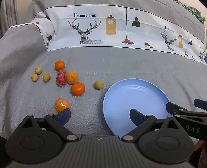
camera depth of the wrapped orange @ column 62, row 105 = 211 mm
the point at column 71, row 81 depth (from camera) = 278 mm
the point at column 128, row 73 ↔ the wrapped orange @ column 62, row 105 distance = 251 mm
